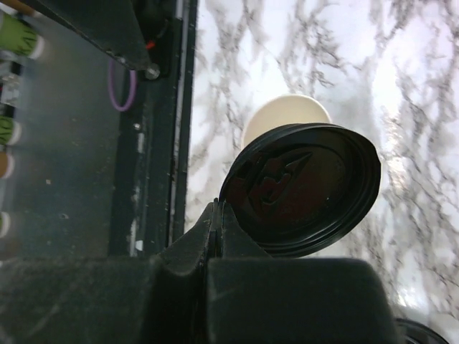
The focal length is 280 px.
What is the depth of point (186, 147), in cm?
45.3
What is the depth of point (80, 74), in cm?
60.7
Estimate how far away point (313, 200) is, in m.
0.174
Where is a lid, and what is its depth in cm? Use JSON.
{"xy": [302, 185], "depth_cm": 16.7}
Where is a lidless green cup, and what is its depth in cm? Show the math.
Pixel: (19, 39)
Opposite edges: (14, 51), (24, 24)
Apparent size = sqrt((24 - 14)^2 + (51 - 24)^2) = 29 px
Actual size ≈ 7.0 cm
Distance = focal length * actual size / apparent size = 280 * 7.0 / 29 = 67.6 cm
